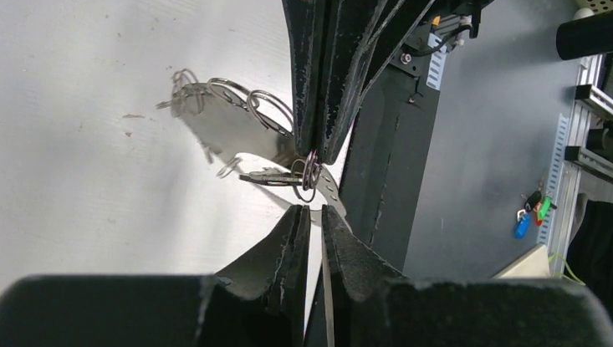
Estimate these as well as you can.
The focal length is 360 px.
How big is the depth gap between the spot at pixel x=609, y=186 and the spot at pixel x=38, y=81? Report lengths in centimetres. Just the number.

54.8

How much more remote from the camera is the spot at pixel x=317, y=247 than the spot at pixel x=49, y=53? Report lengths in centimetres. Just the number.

13.3

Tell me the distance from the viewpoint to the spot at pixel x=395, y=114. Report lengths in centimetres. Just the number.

47.2

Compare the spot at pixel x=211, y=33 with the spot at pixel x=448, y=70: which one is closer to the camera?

spot at pixel x=211, y=33

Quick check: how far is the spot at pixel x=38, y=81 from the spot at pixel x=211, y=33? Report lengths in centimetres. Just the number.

15.0

